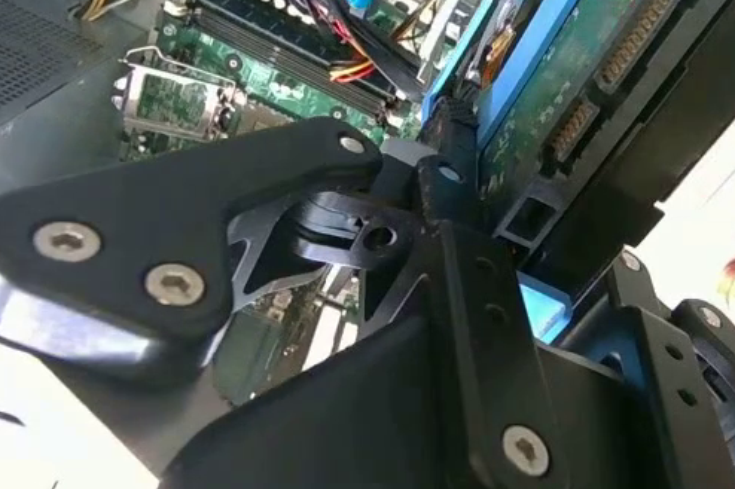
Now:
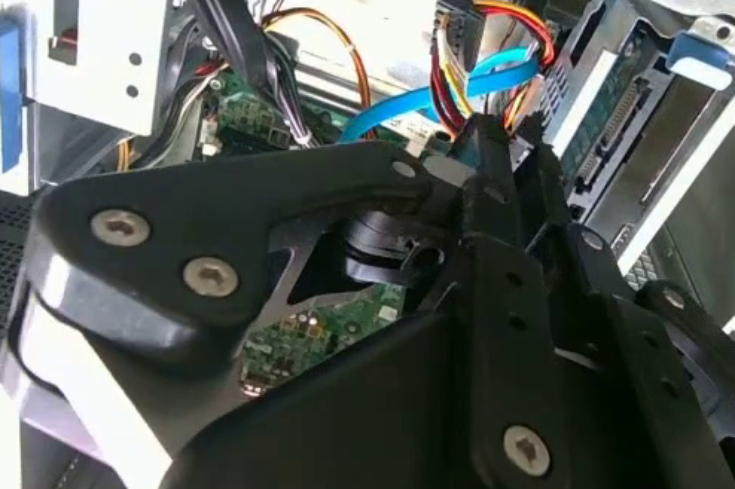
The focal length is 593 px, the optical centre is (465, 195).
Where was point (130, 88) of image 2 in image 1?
out of view
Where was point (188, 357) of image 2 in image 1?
on the gripper
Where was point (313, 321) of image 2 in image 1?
hidden
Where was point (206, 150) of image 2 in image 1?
out of view
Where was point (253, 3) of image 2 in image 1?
out of view
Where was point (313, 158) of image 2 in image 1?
on the gripper
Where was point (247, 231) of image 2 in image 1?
on the gripper
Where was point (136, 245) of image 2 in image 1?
on the gripper
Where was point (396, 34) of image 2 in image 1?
out of view
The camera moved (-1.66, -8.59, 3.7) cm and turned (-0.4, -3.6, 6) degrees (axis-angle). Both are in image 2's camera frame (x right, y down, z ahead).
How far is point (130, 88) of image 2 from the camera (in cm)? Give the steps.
Match in image 1: out of view, so can't triangulate
Depth ≈ 16.3 cm
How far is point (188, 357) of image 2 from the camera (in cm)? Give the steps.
Match in image 1: it moves with the camera, so can't triangulate
Depth ≈ 6.5 cm
